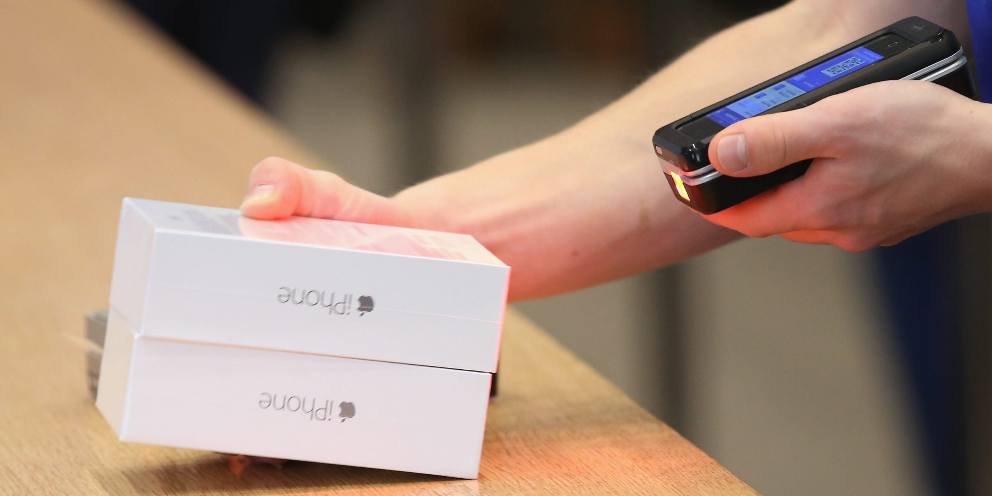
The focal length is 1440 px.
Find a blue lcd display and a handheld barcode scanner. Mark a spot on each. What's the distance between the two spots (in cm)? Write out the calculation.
Blue lcd display: pixel (794, 86), depth ≈ 56.9 cm
Handheld barcode scanner: pixel (801, 91), depth ≈ 56.5 cm
Difference across the image ≈ 0.3 cm
Depth difference = 56.9 − 56.5 = 0.4 cm
Distance = √(difference across the image² + depth difference²) = √(0.3² + 0.4²) = 0.5 cm
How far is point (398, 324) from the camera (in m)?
0.504
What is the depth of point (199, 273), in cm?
49.6
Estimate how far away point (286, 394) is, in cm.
50.8
